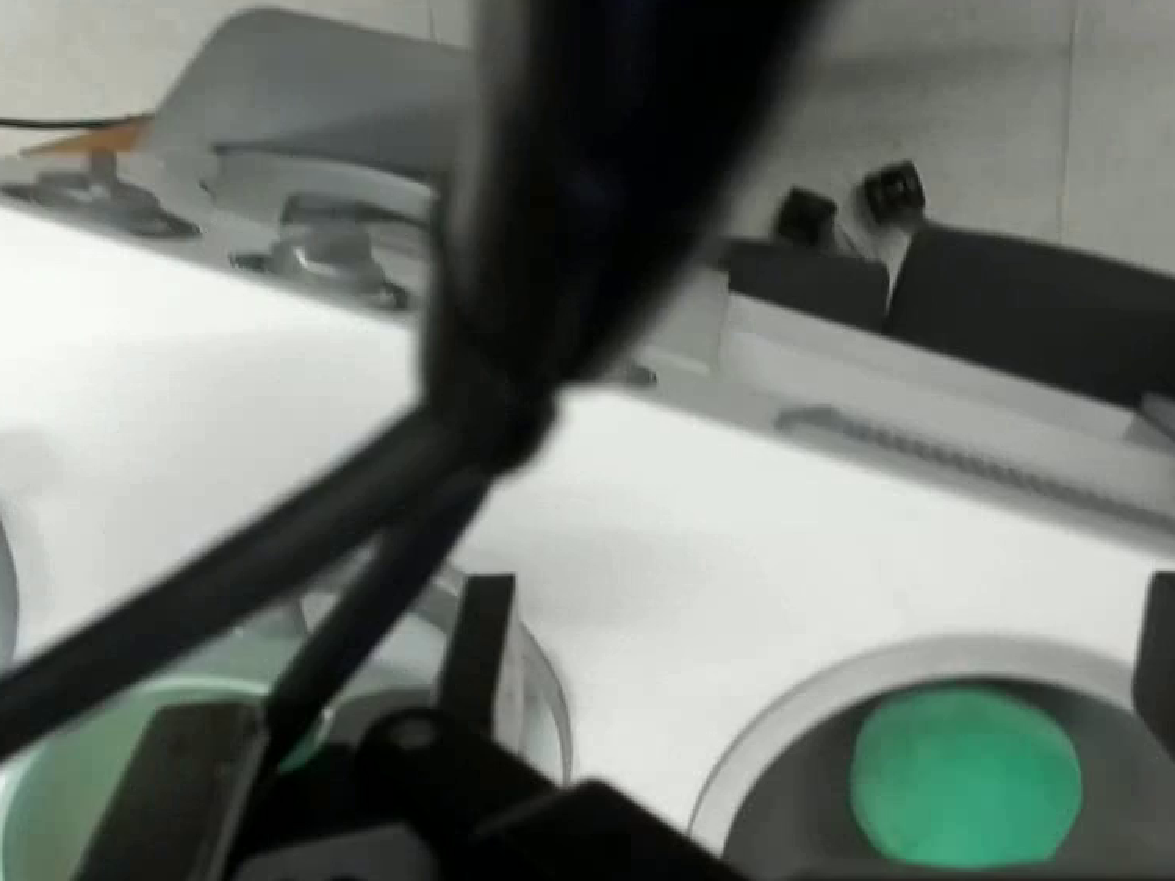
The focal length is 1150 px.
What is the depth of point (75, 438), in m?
0.319
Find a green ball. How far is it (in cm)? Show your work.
Location: (967, 772)
Edges: (850, 778), (1080, 778)
Apparent size = 1080 − 850 = 230 px
Real size ≈ 6.5 cm
Depth = focal length × real size ÷ apparent size = 1150 × 6.5 ÷ 230 = 32.5 cm
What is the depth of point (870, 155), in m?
1.130
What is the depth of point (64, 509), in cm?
32.6
